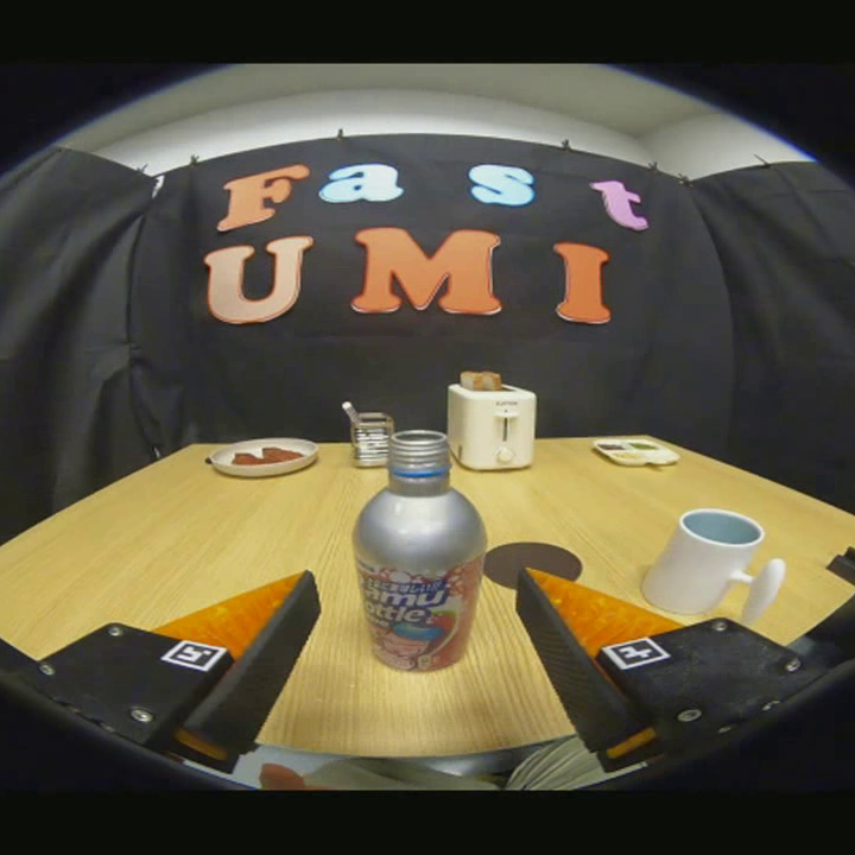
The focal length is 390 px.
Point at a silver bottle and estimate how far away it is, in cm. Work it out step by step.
Pixel: (422, 536)
Opposite edges: (354, 551), (485, 551)
Size in pixels = 485 - 354 = 131 px
True size ≈ 6.3 cm
Depth = focal length × true size / size in pixels = 390 × 6.3 / 131 = 18.8 cm
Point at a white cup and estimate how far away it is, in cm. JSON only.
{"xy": [696, 571], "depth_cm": 22.4}
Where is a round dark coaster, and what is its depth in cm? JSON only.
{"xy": [511, 556], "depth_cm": 36.5}
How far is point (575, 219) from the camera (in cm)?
77.3
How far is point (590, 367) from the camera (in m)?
0.879
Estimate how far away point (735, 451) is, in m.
0.865
